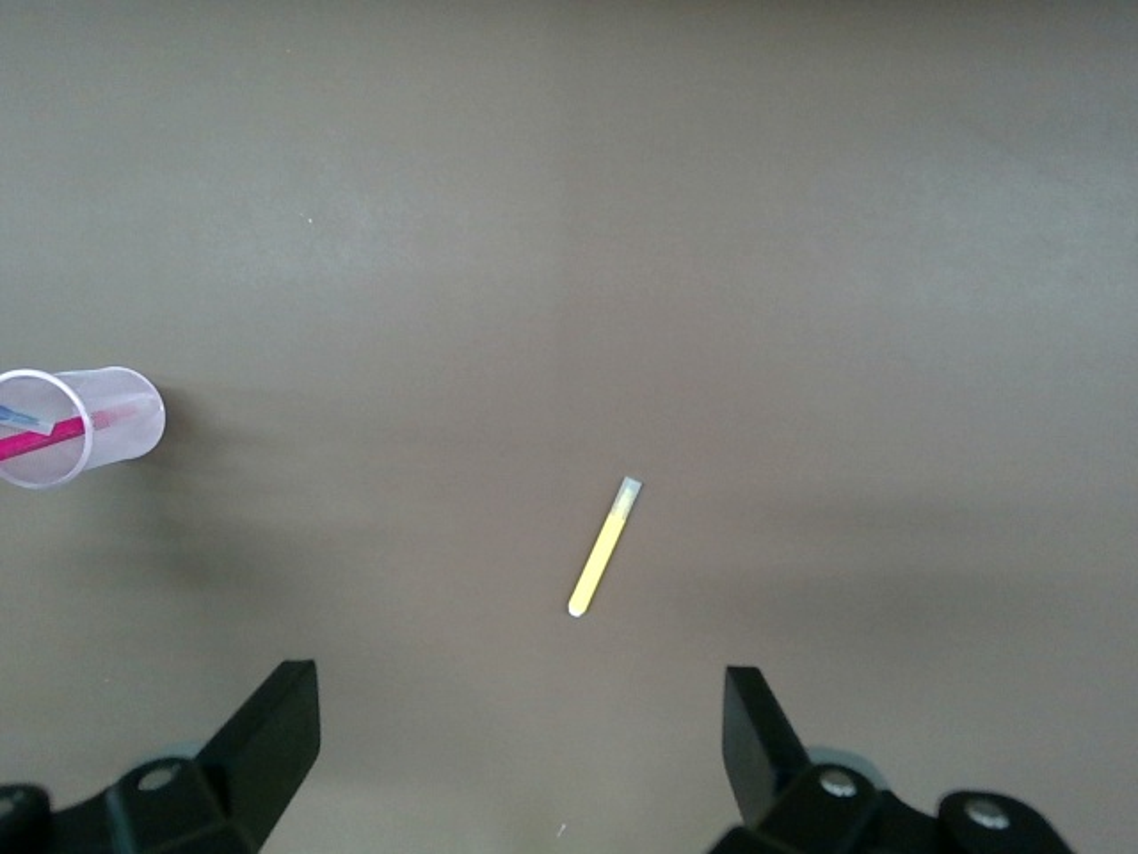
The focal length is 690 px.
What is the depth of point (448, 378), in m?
0.593
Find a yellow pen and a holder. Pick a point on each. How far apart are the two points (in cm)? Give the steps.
Yellow pen: at (603, 548), depth ≈ 60.3 cm
Holder: at (132, 418), depth ≈ 56.2 cm
Difference in the image plane ≈ 40.6 cm
Depth difference = 60.3 − 56.2 = 4.1 cm
Distance = √(difference in the image plane² + depth difference²) = √(40.6² + 4.1²) = 40.8 cm
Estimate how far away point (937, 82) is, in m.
0.545
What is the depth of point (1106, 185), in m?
0.550
